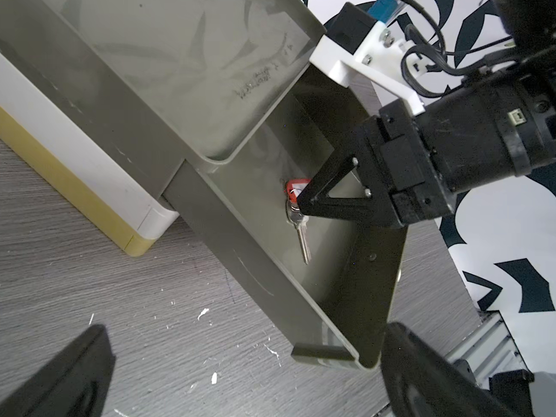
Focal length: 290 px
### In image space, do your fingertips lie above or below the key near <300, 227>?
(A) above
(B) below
(B) below

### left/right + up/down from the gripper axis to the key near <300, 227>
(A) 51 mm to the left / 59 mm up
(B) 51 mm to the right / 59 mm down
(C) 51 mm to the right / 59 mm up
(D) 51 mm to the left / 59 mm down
(B) 51 mm to the right / 59 mm down

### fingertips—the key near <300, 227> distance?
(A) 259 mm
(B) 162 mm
(B) 162 mm

